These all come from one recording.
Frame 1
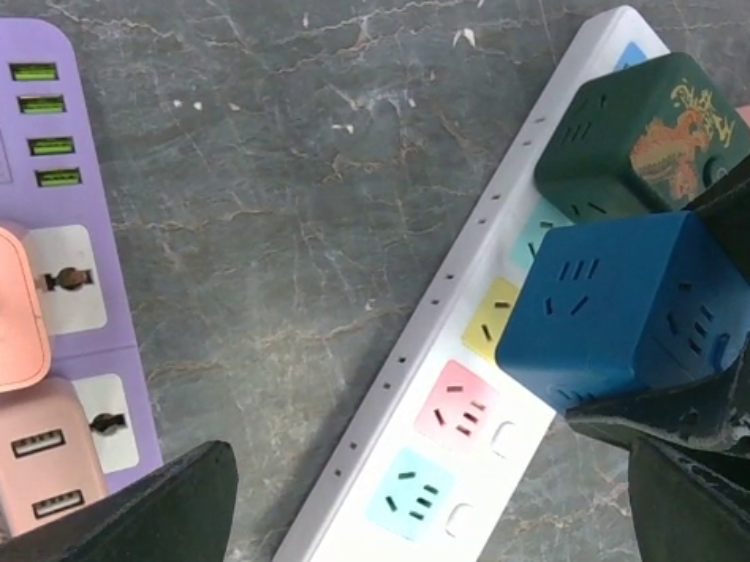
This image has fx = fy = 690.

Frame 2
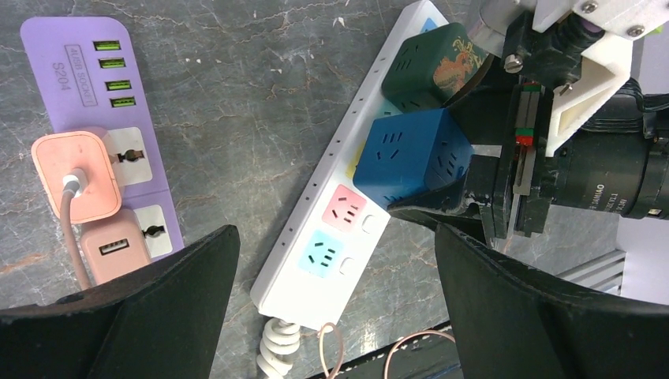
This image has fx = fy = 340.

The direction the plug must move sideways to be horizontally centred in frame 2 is right.
